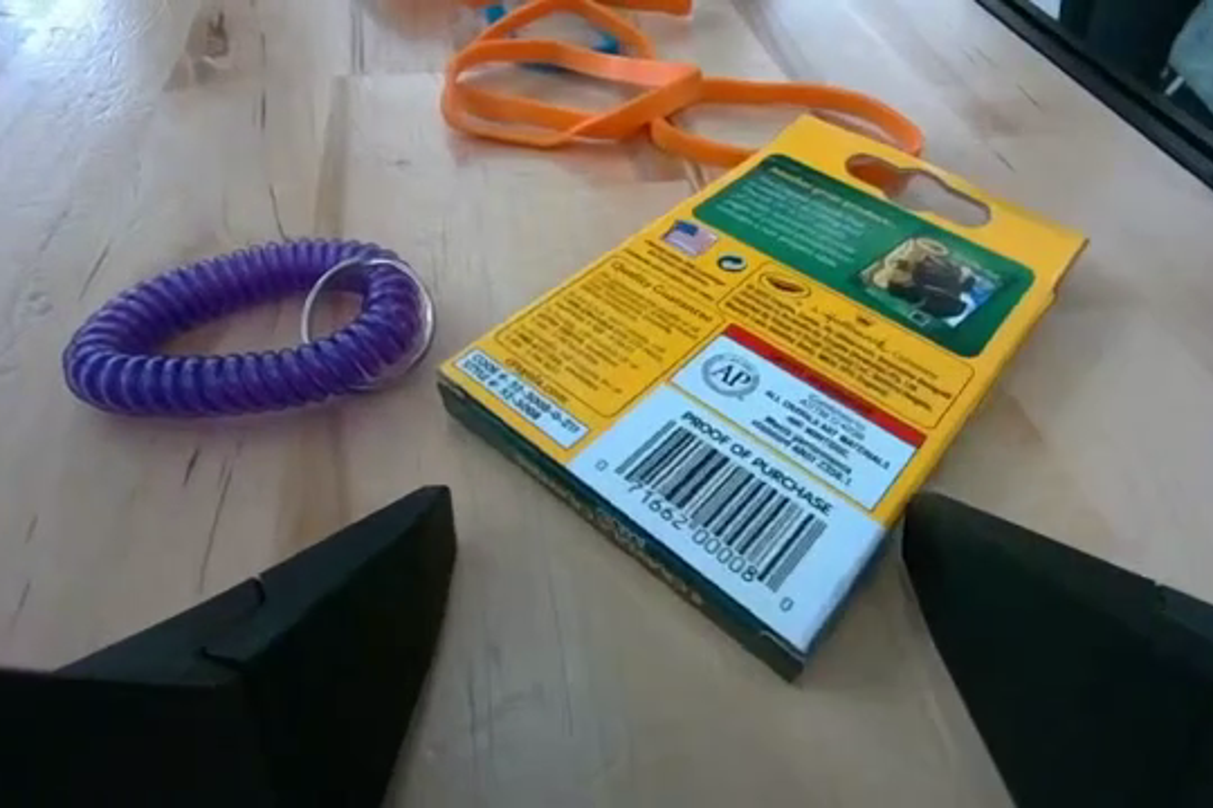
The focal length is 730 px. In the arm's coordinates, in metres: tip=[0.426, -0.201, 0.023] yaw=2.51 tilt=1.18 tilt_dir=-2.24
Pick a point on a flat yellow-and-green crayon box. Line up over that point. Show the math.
Flat yellow-and-green crayon box: at (769, 427)
Spot straight below the gripper: (682, 536)
Gap right in the picture ≈ 0.014 m
Gap up in the picture ≈ 0.016 m
Picture right, in the arm's axes = (cos(yaw), sin(yaw)) = (cos(2.51), sin(2.51)) = (-0.807, 0.590)
Picture up, in the arm's axes = (-sin(yaw), cos(yaw)) = (-0.590, -0.807)
Move = gap right × picture right + gap up × picture up = 0.014 × (-0.807, 0.590) + 0.016 × (-0.590, -0.807) = (-0.021, -0.005) m
New position = tip + move = (0.426, -0.201) + (-0.021, -0.005) = (0.405, -0.206) m
Distance to move = √((-0.021)² + (-0.005)²) = 0.022 m
Lined up before the move (within 0.02 m)? 0.022 ≥ 0.02, so no
